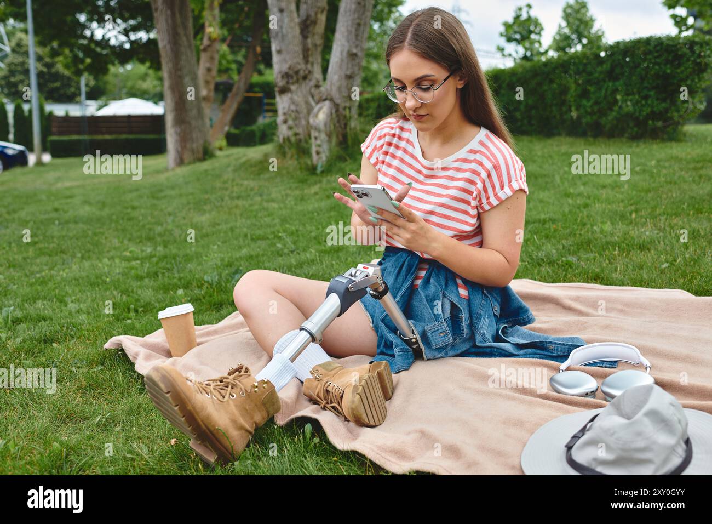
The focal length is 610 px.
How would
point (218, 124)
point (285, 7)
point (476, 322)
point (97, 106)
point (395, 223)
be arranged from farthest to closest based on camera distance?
point (97, 106), point (218, 124), point (285, 7), point (476, 322), point (395, 223)

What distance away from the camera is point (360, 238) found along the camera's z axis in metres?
2.73

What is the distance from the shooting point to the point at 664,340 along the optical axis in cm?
280

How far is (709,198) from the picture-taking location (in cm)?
540

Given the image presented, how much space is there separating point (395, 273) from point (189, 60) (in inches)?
470

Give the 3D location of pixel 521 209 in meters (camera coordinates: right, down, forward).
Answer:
(0.67, -0.21, 2.50)

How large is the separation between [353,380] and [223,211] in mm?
5502

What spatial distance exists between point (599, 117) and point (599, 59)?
2.89 feet

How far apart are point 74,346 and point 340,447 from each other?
1.98 metres

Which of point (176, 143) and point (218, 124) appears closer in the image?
point (176, 143)

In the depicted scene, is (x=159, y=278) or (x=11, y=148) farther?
(x=11, y=148)

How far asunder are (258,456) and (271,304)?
71cm

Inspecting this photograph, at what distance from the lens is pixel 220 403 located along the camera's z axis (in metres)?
2.08

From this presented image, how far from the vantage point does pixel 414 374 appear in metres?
2.56

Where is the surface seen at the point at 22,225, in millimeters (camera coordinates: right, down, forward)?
(-4273, -473, 7852)

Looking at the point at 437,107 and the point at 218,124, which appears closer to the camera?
the point at 437,107

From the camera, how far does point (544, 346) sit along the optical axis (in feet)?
8.84

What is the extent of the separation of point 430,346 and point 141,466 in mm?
1225

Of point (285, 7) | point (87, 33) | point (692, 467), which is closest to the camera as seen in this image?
point (692, 467)

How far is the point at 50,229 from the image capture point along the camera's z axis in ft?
24.1

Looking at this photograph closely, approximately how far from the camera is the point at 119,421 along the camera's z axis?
2.55 m

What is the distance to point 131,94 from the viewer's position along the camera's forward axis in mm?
51250

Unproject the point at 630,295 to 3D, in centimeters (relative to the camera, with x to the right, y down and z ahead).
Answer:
(151, 19, 338)
